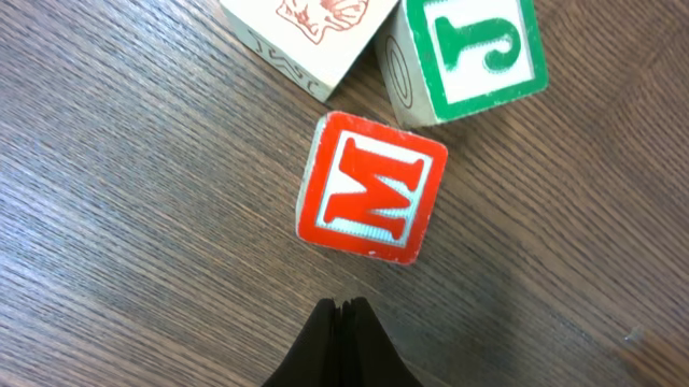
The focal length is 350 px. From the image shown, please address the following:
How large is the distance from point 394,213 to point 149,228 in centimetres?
7.5

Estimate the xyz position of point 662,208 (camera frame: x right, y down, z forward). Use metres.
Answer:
(0.115, 0.005, 0.126)

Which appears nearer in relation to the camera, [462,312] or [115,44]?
[115,44]

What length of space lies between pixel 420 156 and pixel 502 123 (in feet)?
0.164

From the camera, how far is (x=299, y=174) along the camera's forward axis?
0.354ft

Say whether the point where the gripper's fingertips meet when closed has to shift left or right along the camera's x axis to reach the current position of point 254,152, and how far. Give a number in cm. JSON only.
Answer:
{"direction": "left", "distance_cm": 2.7}

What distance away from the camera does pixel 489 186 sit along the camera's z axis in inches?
4.58

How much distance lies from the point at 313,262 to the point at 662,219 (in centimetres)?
12.8

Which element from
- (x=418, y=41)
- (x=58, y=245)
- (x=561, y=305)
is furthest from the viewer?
(x=561, y=305)

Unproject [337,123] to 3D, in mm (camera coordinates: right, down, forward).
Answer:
(-2, -16, 77)

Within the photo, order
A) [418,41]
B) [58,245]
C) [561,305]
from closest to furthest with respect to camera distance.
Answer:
[418,41]
[58,245]
[561,305]

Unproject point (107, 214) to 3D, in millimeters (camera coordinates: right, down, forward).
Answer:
(-71, 6, 103)

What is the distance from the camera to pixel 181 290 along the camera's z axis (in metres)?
0.109

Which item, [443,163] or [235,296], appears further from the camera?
[235,296]

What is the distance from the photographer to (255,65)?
0.102m

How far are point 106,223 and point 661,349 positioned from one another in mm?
204

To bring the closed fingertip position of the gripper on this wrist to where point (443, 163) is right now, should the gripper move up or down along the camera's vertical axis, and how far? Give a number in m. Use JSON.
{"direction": "up", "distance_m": 0.041}

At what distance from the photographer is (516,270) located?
0.401 feet

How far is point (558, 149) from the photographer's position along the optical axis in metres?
0.118

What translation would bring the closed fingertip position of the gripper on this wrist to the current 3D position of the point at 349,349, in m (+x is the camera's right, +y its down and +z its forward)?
(0.002, -0.001, -0.022)

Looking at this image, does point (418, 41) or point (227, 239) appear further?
point (227, 239)

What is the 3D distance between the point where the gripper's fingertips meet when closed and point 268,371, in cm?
4.1

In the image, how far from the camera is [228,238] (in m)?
0.108

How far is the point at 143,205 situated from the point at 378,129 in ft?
0.244

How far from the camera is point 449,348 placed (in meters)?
0.123

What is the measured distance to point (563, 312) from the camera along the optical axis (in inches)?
5.01

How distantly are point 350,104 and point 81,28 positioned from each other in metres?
0.077
